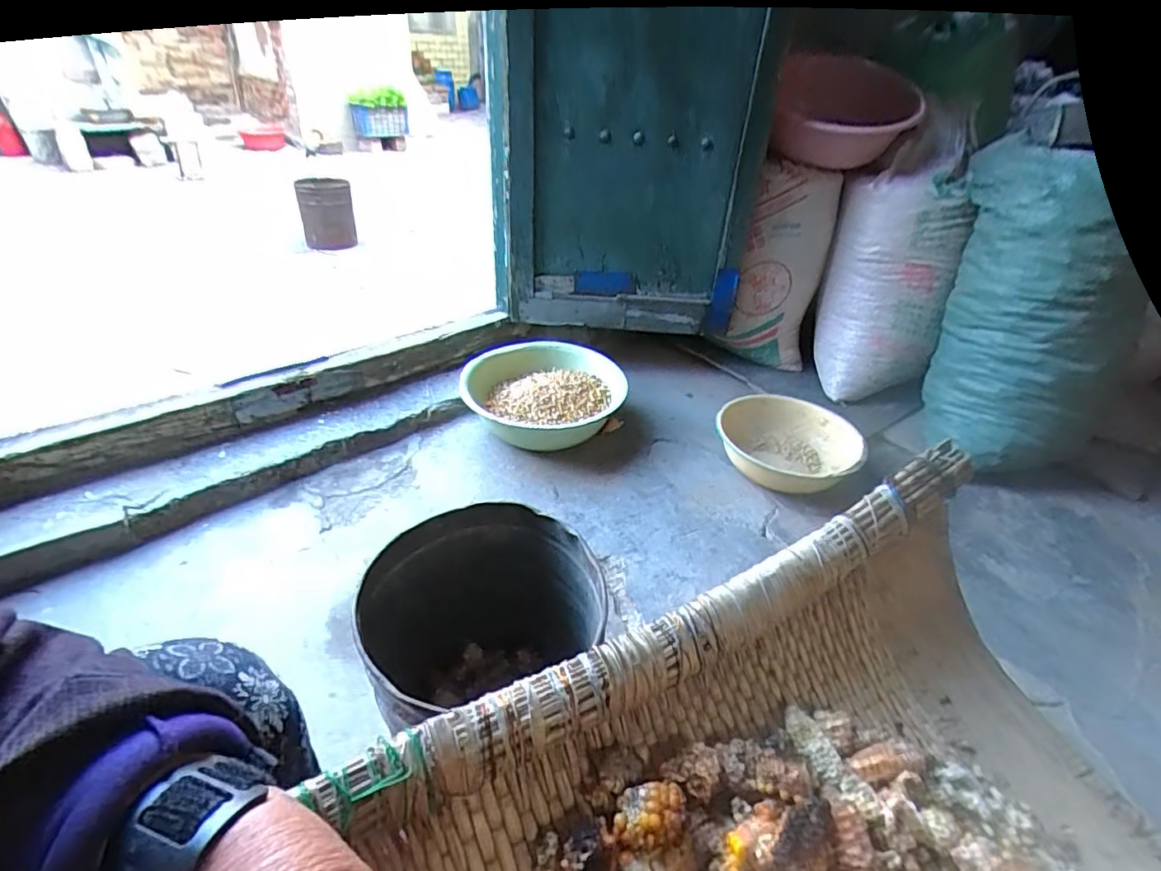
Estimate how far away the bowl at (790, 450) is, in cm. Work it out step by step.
Endpoints: (715, 426), (865, 463)
Real size ≈ 32.4 cm
Size in pixels = √((865 - 715)² + (463 - 426)²) = 154 px
Focal length ≈ 560 px
Distance = focal length × real size / size in pixels = 560 × 32.4 / 154 = 117.8 cm
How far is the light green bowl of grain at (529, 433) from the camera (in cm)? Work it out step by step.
Endpoints: (458, 389), (629, 389)
Real size ≈ 37.1 cm
Size in pixels = 629 - 458 = 171 px
Distance = focal length × real size / size in pixels = 560 × 37.1 / 171 = 121.5 cm
